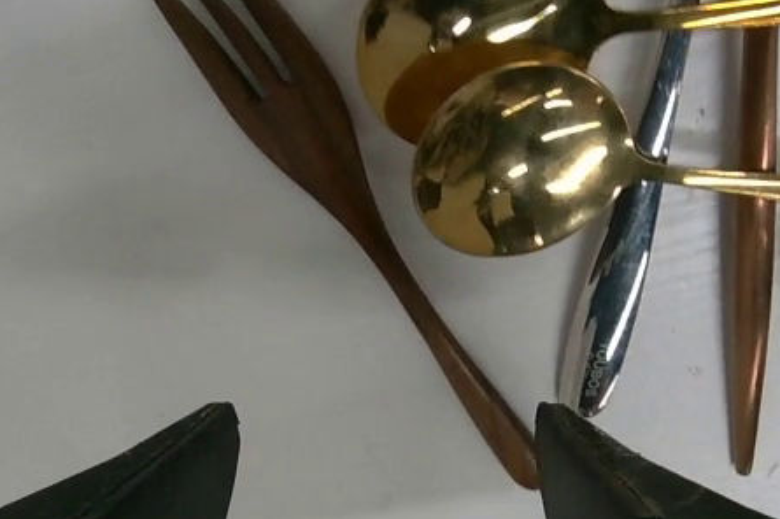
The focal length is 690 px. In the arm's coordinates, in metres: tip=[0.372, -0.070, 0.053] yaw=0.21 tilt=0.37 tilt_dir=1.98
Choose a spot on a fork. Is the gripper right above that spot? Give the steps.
Fork: pixel (291, 113)
Where the gripper would land: (397, 332)
Error right in the picture ≈ -0.023 m
Error up in the picture ≈ 0.057 m
Picture right, in the arm's axes = (cos(yaw), sin(yaw)) = (cos(0.21), sin(0.21)) = (0.978, 0.208)
Picture up, in the arm's axes = (-sin(yaw), cos(yaw)) = (-0.208, 0.978)
Move = error right × picture right + error up × picture up = -0.023 × (0.978, 0.208) + 0.057 × (-0.208, 0.978) = (-0.034, 0.051) m
Target = tip + move = (0.372, -0.070) + (-0.034, 0.051) = (0.338, -0.019) m
Distance to move = √((-0.034)² + 0.051²) = 0.061 m
Lined up (within 0.02 m)? 0.061 ≥ 0.02, so no
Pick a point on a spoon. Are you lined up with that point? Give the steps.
Spoon: pixel (526, 153)
Where the gripper would land: (397, 332)
Error right in the picture ≈ 0.027 m
Error up in the picture ≈ 0.058 m
Picture right, in the arm's axes = (cos(yaw), sin(yaw)) = (cos(0.21), sin(0.21)) = (0.978, 0.208)
Picture up, in the arm's axes = (-sin(yaw), cos(yaw)) = (-0.208, 0.978)
Move = error right × picture right + error up × picture up = 0.027 × (0.978, 0.208) + 0.058 × (-0.208, 0.978) = (0.014, 0.062) m
Target = tip + move = (0.372, -0.070) + (0.014, 0.062) = (0.386, -0.008) m
Distance to move = √(0.014² + 0.062²) = 0.064 m
Lined up (within 0.02 m)? 0.064 ≥ 0.02, so no
